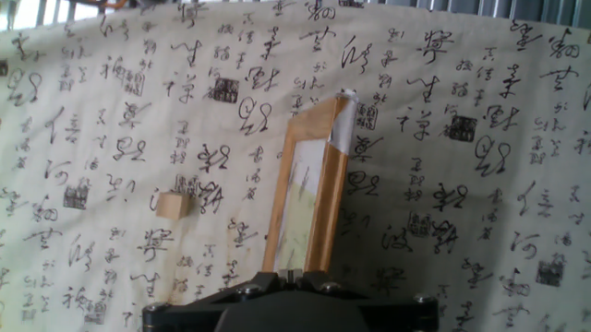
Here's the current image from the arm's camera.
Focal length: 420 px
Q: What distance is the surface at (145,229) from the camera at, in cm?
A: about 54.3 cm
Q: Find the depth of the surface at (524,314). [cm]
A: about 53.1 cm
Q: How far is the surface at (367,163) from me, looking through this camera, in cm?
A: about 53.5 cm
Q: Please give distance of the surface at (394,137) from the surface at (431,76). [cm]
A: about 9.1 cm
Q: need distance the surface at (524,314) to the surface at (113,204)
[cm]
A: about 54.6 cm
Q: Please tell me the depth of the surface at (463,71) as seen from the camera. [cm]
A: about 52.9 cm
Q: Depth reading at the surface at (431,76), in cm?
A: about 53.0 cm
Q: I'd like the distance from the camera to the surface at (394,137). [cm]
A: about 53.4 cm
